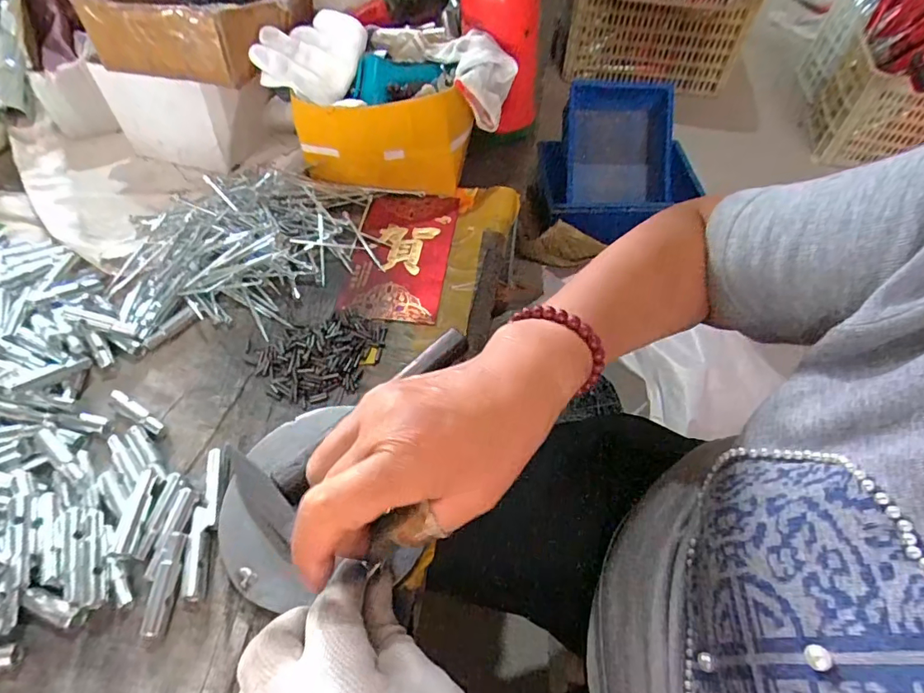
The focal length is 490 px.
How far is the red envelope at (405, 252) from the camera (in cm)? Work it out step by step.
Endpoints: (410, 195), (384, 321)
Actual size ≈ 11.8 cm
Apparent size = √((410 - 384)² + (321 - 195)²) = 129 px
Depth = focal length × actual size / apparent size = 490 × 11.8 / 129 = 44.8 cm
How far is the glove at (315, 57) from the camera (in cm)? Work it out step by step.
Endpoints: (248, 52), (364, 52)
Actual size ≈ 10.9 cm
Apparent size = 364 - 248 = 116 px
Depth = focal length × actual size / apparent size = 490 × 10.9 / 116 = 46.0 cm
